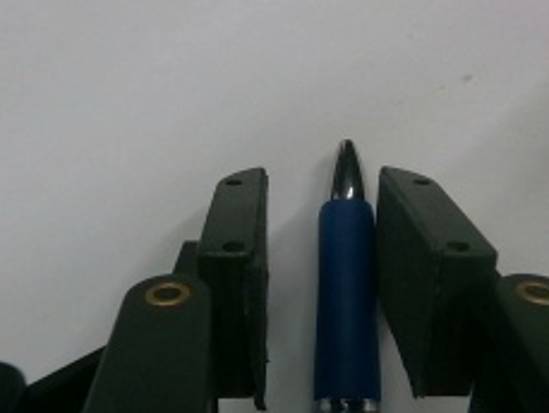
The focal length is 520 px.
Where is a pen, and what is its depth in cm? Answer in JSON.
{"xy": [346, 310], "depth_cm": 9.2}
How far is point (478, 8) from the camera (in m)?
0.141
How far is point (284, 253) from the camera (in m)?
0.112
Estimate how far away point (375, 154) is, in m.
0.122
